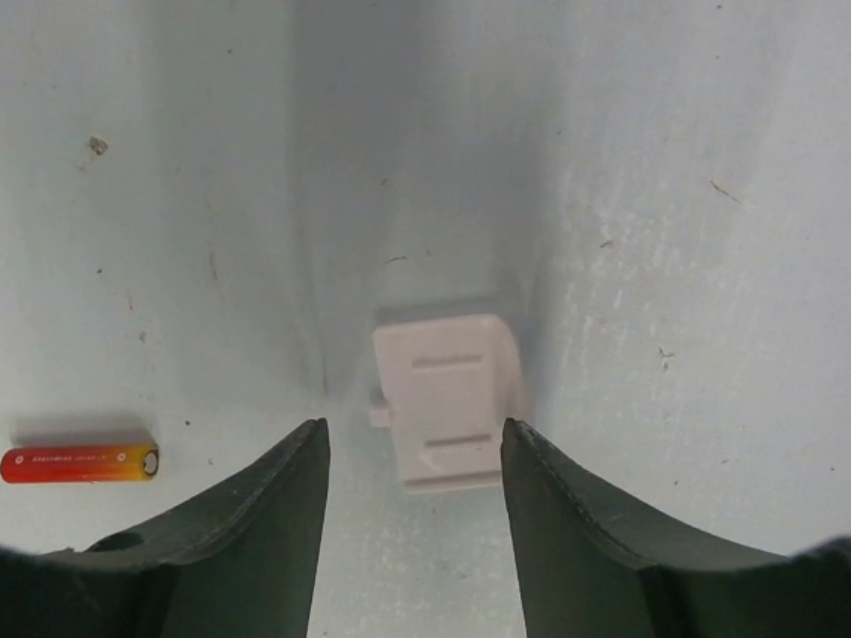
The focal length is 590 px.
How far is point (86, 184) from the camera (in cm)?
13.9
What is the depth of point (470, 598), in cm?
18.3
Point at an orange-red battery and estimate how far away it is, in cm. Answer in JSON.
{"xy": [80, 462], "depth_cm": 16.4}
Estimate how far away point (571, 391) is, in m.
0.15
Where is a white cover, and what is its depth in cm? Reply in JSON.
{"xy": [447, 397], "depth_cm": 15.5}
